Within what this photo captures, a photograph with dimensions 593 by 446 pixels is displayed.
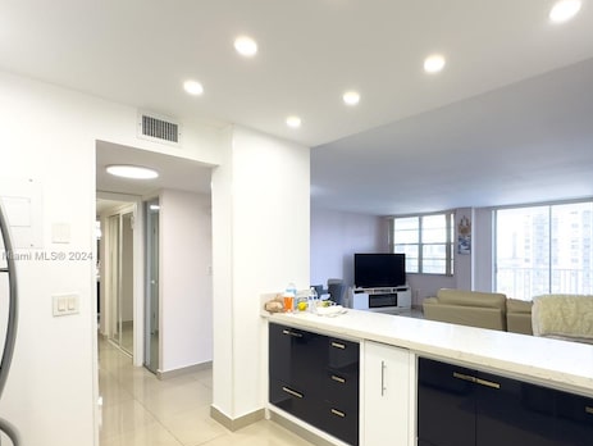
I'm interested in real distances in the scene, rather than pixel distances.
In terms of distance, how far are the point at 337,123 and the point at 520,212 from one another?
20.4 ft

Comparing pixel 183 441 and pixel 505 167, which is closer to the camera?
pixel 183 441

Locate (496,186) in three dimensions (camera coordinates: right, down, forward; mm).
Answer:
(3213, -575, 5060)

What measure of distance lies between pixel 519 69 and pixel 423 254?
706 cm

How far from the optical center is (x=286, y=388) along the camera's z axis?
2449mm

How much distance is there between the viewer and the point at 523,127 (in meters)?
2.73

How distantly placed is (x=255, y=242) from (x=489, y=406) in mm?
1937

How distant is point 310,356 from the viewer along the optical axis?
2.26 metres

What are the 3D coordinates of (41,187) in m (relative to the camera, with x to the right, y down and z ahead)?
(-1.41, -0.18, 2.11)

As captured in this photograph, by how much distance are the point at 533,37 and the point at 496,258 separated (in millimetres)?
6778

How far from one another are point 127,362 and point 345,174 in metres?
3.69

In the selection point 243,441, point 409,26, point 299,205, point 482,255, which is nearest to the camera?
point 409,26

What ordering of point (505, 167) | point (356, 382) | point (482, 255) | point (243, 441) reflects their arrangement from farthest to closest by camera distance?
1. point (482, 255)
2. point (505, 167)
3. point (243, 441)
4. point (356, 382)

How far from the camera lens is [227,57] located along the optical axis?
5.92ft

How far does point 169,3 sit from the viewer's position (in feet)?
4.78

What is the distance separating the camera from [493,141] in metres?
3.10

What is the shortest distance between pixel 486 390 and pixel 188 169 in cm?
271

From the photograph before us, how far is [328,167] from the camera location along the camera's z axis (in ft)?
14.1

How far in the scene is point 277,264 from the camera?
2.83 metres

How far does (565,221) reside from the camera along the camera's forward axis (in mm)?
6079

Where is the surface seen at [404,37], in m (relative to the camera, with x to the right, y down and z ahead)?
(0.49, -0.82, 1.54)

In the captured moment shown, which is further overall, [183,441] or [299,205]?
[299,205]
